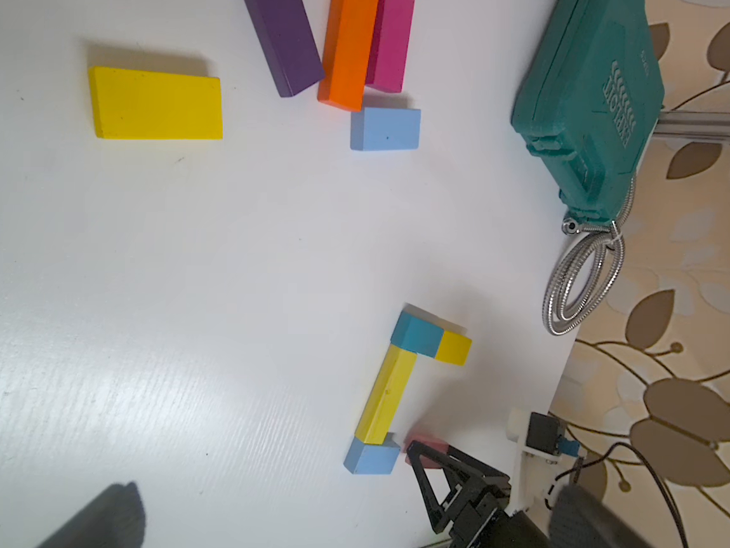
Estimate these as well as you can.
Looking at this picture, how long is the yellow block at [147, 105]?
1) 1in
2) 2in
3) 5in
-> 2
Measure how far the yellow block at [147, 105] and the light blue block at [384, 129] are from each other.
1) 4in
2) 6in
-> 2
Compare the depth of the light blue block at [384, 129] and the yellow block at [147, 105]; which is closer to the camera?
1) the yellow block
2) the light blue block
-> 1
